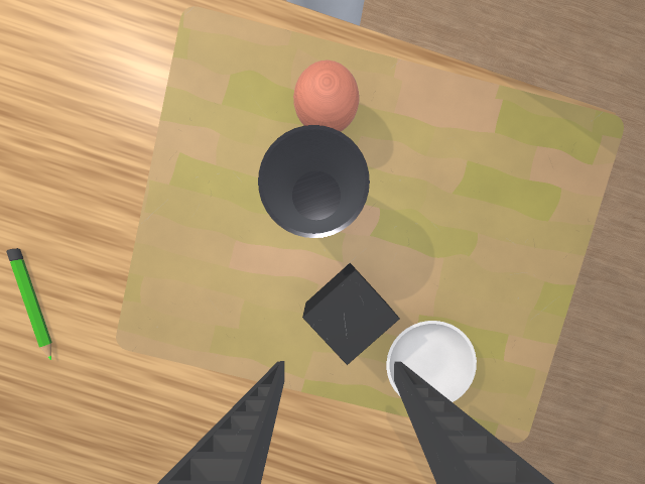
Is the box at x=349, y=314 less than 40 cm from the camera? Yep.
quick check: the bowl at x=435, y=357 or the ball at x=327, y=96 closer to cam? The ball is closest.
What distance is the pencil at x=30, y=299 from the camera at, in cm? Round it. It's roughly 25 cm from the lens.
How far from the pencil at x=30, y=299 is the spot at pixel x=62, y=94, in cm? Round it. They're about 21 cm apart.
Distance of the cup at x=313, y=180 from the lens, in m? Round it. Somewhere near 0.25 m.
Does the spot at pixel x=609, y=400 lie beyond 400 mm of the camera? Yep.
